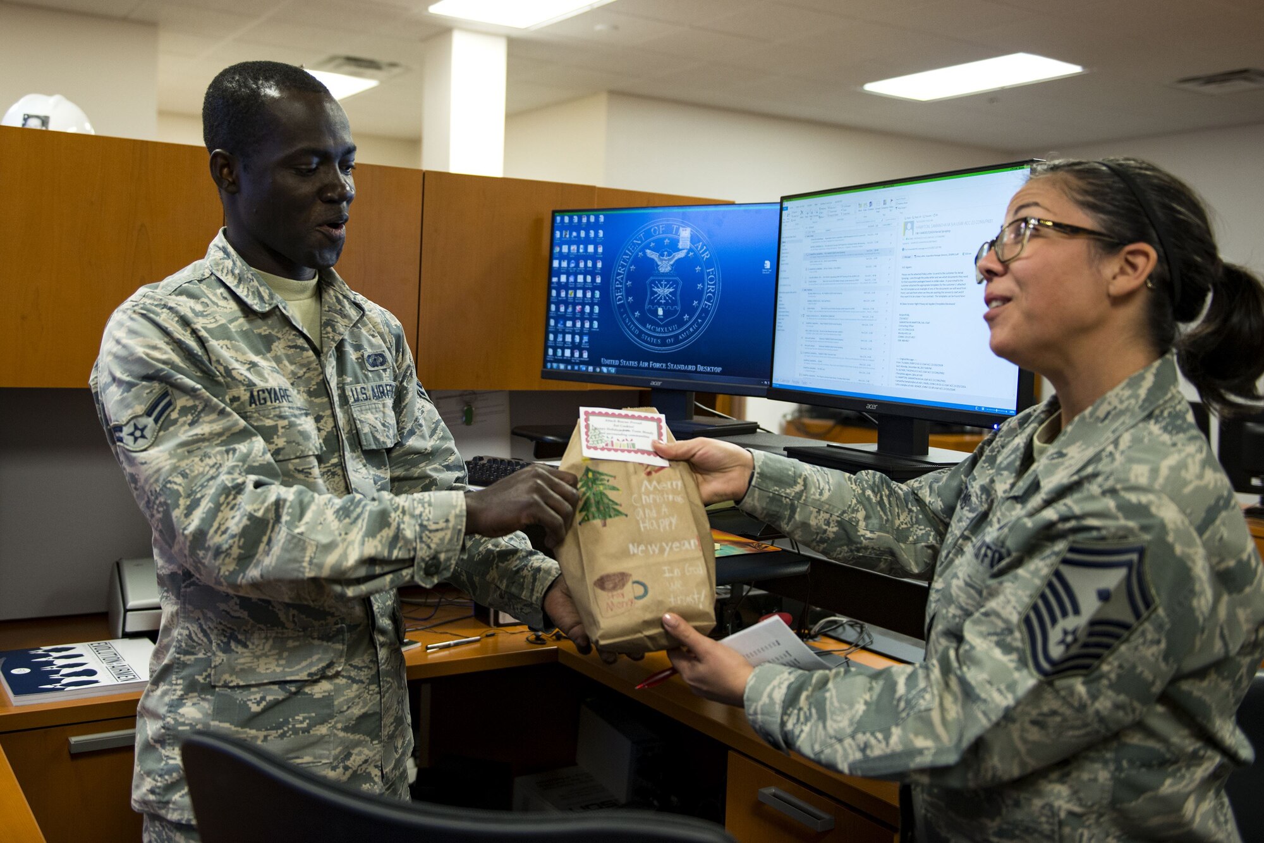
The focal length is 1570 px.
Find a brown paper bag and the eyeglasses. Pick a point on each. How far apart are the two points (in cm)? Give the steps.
Brown paper bag: at (637, 549), depth ≈ 164.4 cm
Eyeglasses: at (1022, 234), depth ≈ 151.6 cm
Gap in the image plane ≈ 48.8 cm
Depth gap = 164.4 - 151.6 = 12.8 cm
Total distance = sqrt(gap in the image plane^2 + depth gap^2) = sqrt(48.8^2 + 12.8^2) = 50.5 cm
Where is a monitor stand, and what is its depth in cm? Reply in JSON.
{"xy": [886, 452], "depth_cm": 211.7}
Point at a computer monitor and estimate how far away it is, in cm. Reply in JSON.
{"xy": [895, 308], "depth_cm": 206.0}
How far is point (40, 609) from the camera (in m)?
2.32
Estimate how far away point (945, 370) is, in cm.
199.9
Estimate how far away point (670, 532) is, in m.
1.66
